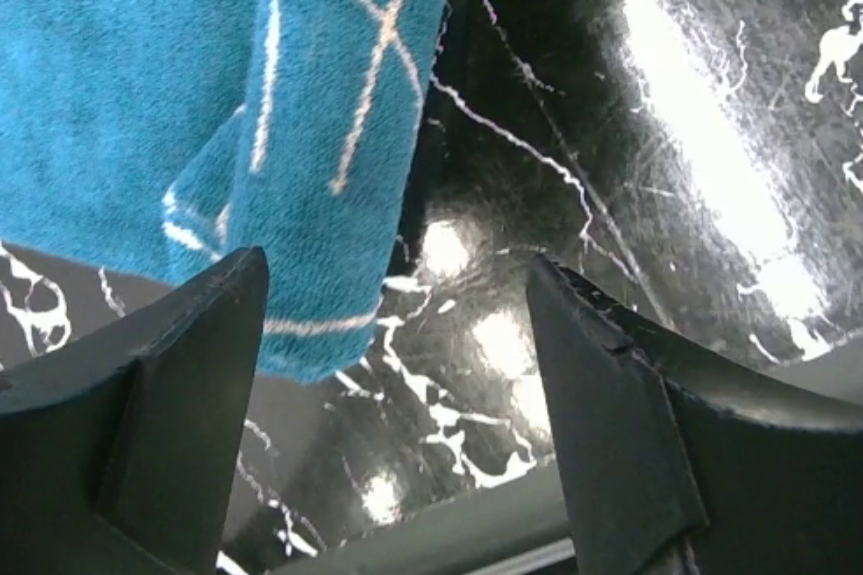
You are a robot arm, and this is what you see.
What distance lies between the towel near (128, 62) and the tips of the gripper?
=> roughly 116 mm
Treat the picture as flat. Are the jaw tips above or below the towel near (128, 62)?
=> below
